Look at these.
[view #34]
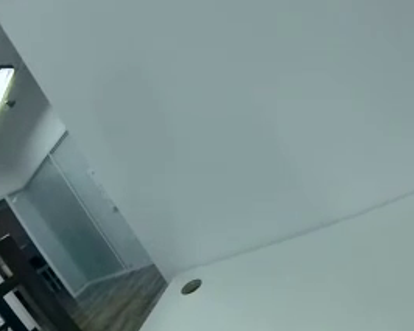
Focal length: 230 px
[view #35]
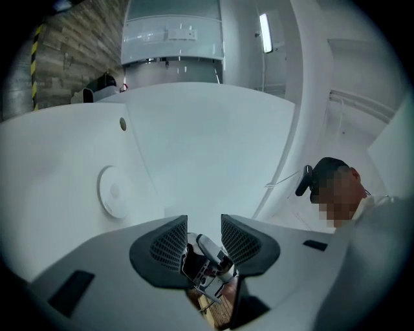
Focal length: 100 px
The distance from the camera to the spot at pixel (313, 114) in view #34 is forty-nine centimetres.
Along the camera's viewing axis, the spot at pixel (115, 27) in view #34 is fifty-five centimetres out.
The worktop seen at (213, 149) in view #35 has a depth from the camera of sixty-eight centimetres.
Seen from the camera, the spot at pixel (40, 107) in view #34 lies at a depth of three hundred thirteen centimetres.
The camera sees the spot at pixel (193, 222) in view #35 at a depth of one hundred nine centimetres.
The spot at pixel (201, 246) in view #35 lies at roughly nineteen centimetres from the camera.
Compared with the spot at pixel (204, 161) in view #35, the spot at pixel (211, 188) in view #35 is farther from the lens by seventeen centimetres.
